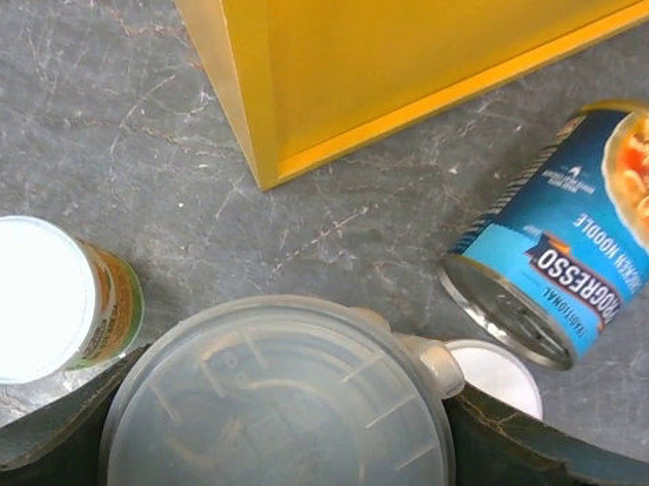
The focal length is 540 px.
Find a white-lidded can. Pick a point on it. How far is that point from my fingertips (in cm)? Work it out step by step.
Where the fingertips would meet: at (278, 365), depth ≈ 14.9 cm
White-lidded can: at (32, 302), depth ≈ 23.6 cm
Ahead = object depth − fingertip depth = 23.6 − 14.9 = 8.7 cm
Right of the fingertips ≈ -11.0 cm
Down from the fingertips ≈ -1.8 cm
Distance = √(ahead² + right² + down²) = √(8.7² + (-11.0)² + (-1.8)²) = 14.1 cm
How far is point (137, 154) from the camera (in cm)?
32.7
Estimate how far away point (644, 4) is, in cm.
31.1
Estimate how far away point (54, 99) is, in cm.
32.9
